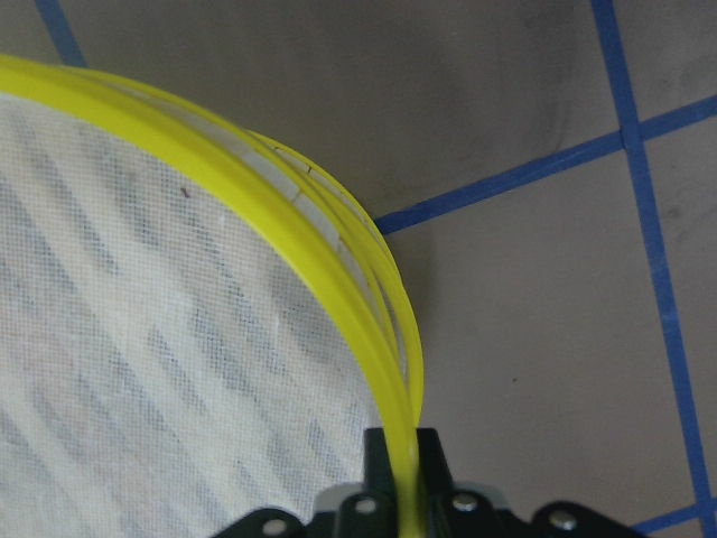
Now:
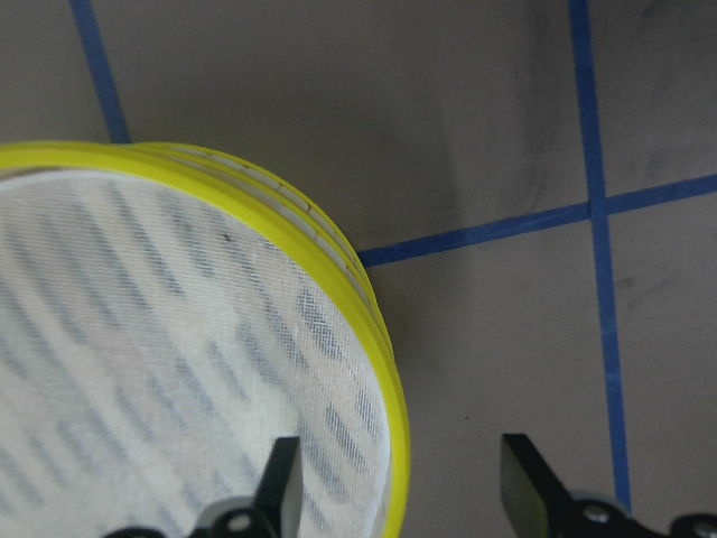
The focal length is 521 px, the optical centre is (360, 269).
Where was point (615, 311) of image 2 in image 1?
[663, 245]
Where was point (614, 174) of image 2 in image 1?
[645, 95]
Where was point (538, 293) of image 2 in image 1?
[575, 237]
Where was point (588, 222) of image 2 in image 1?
[623, 152]
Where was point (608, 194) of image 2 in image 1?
[642, 118]
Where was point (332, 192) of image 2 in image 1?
[339, 159]
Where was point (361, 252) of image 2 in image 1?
[377, 219]
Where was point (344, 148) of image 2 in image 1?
[345, 110]
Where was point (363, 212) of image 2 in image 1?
[375, 176]
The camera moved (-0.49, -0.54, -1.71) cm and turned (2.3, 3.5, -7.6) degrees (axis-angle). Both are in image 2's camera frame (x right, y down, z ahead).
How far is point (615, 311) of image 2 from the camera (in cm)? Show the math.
In image 1: (663, 245)
Lens distortion: small
Corrected for the turn = (663, 245) rotated by (-2.3, -3.5, 7.6) degrees = (621, 303)
Disparity in y = 303 - 311 = -8 px, too small to triangulate
Depth ≈ 30.5 cm
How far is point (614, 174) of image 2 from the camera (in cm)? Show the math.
In image 1: (645, 95)
Lens distortion: small
Corrected for the turn = (645, 95) rotated by (-2.3, -3.5, 7.6) degrees = (620, 158)
Disparity in y = 158 - 174 = -16 px
Pixels from centre = 158 - 269 = -111 px
Depth = (focal length · move down - pixels from centre · move ahead) / disparity = (521 · (-0.54) - (-111) · (-1.71)) / (-16) = (-281.34 - 189.81) / (-16) = -471.15 / (-16) = 29.4 cm
